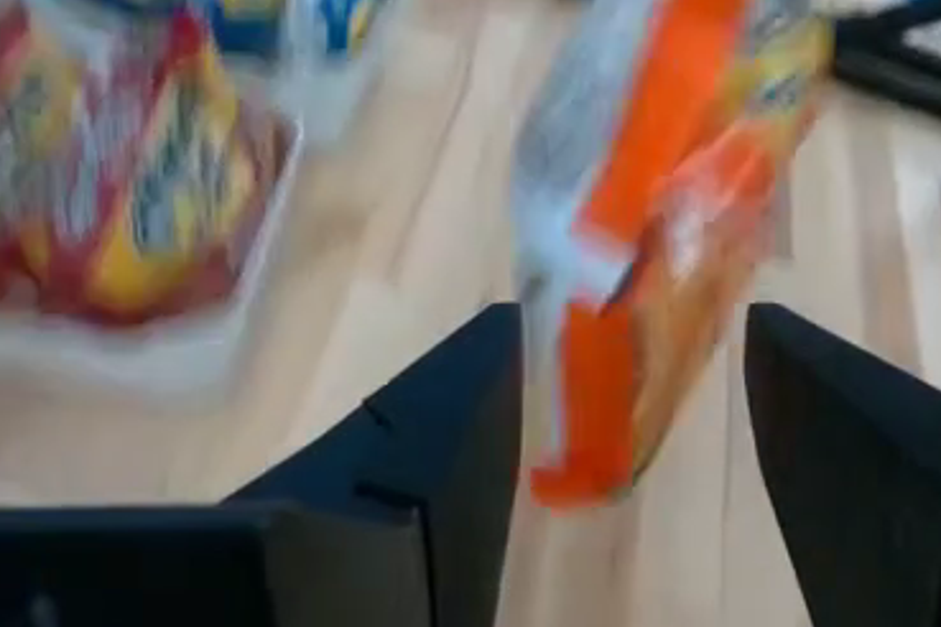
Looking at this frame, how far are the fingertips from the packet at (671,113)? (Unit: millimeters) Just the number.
44

